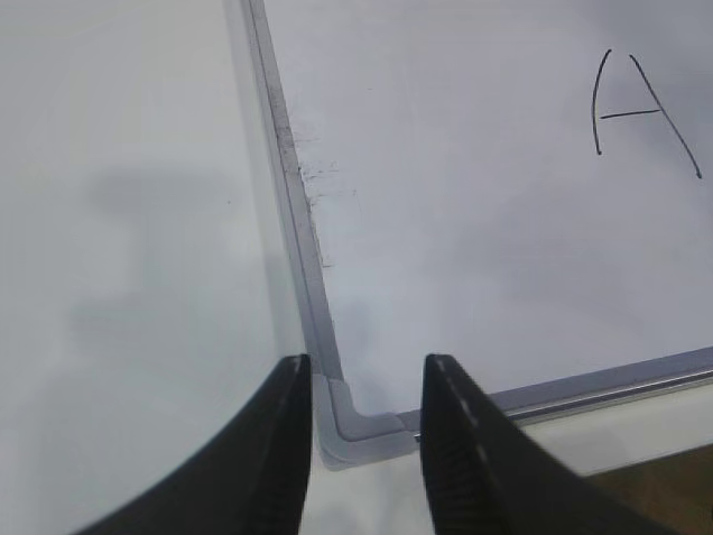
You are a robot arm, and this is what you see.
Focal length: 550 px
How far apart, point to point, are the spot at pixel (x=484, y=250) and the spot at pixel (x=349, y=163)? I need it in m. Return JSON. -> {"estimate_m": 0.110}
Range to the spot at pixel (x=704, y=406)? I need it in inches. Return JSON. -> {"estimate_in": 12.1}
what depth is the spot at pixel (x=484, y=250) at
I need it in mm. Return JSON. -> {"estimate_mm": 348}
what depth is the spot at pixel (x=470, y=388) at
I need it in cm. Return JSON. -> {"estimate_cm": 10.2}
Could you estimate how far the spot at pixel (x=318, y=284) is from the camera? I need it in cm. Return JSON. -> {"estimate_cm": 33.6}
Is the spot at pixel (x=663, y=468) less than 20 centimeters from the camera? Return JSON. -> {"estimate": false}
